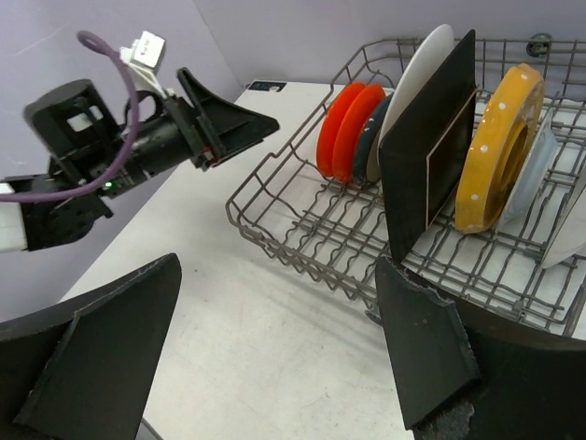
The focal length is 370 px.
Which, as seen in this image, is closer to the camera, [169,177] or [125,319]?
[125,319]

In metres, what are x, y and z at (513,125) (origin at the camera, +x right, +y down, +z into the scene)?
(0.211, -0.090, 0.347)

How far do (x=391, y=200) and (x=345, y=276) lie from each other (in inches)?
6.29

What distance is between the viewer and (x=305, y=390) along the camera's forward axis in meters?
0.438

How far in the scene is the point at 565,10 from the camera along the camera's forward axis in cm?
48.6

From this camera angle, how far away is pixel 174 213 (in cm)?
73.6

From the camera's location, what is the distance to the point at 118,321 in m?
0.097

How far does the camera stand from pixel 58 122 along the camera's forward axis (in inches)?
12.98

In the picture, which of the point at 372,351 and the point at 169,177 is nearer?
the point at 372,351

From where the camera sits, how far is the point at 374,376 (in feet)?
1.371

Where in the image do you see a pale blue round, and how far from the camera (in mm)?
[542, 173], 372 mm

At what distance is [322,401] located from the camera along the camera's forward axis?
42.3 centimetres

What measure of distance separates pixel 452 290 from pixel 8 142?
2.419 ft

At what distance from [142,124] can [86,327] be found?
0.365 meters

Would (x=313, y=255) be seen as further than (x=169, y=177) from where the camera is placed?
No

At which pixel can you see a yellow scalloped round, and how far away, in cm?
[501, 136], 34.0 cm

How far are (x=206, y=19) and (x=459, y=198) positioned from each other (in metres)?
0.744

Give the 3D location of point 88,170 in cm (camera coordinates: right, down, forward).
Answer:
(-20.5, -4.9, 36.3)

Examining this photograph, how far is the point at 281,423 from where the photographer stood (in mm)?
425
